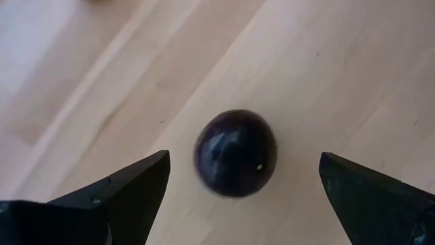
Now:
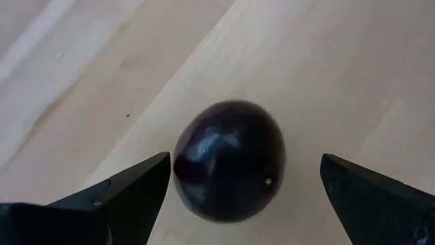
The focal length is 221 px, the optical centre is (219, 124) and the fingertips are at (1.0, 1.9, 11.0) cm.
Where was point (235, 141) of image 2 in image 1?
[236, 140]
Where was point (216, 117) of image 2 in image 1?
[220, 123]
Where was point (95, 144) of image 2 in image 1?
[140, 142]
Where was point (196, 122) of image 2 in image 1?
[207, 127]
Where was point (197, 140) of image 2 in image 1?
[208, 139]
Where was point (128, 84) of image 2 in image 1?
[162, 99]
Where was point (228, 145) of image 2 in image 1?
[231, 142]
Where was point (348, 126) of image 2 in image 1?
[338, 123]
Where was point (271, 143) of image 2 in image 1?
[264, 140]
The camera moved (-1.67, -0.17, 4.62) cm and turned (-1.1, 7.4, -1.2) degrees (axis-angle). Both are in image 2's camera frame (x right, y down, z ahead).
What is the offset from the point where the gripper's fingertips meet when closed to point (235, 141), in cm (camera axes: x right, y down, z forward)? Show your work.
Match in image 1: (236, 140)
Lens distortion: small
With the camera's turn undone = (236, 140) rotated by (1.1, -7.4, 1.2) degrees = (207, 136)
Disparity in x = 207 - 235 = -28 px
Pixels from centre = 207 - 219 = -12 px
Depth = (focal length × move right - pixels from centre × move ahead) / disparity = (221 × (-1.67) - (-12) × 4.62) / (-28) = (-369.07 - (-55.44)) / (-28) = -313.63 / (-28) = 11.2 cm
Right of the camera = (x - centre x) × depth / focal length = (235 - 219) × 11.2 / 221 = 0.8 cm
Down from the camera = (y - centre y) × depth / focal length = (141 - 124) × 11.2 / 221 = 0.9 cm
Offset = (right, down, depth) - fingertips = (0.8, 0.9, 11.2) - (1.0, 1.9, 11.0) = (-0.2, -1.0, 0.2) cm
Would the fingertips close on that exact spot? maybe
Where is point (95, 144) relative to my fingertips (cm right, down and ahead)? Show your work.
Match in image 1: (140, 142)
Lens distortion: small
With the camera's turn undone = (140, 142) rotated by (1.1, -7.4, 1.2) degrees = (106, 137)
Disparity in x = 106 - 95 = 11 px
Pixels from centre = 106 - 219 = -113 px
Depth = (focal length × move right - pixels from centre × move ahead) / disparity = (221 × (-1.67) - (-113) × 4.62) / 11 = (-369.07 - (-522.06)) / 11 = 152.99 / 11 = 13.9 cm
Right of the camera = (x - centre x) × depth / focal length = (95 - 219) × 13.9 / 221 = -7.8 cm
Down from the camera = (y - centre y) × depth / focal length = (144 - 124) × 13.9 / 221 = 1.3 cm
Offset = (right, down, depth) - fingertips = (-7.8, 1.3, 13.9) - (1.0, 1.9, 11.0) = (-8.8, -0.6, 2.9) cm
Would the fingertips close on that exact spot? no
